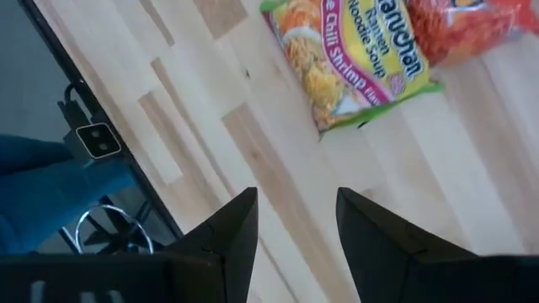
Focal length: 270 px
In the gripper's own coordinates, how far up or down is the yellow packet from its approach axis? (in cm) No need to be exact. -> up 5 centimeters
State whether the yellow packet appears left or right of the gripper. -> right
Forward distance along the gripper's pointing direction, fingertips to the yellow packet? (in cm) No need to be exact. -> 14 centimeters
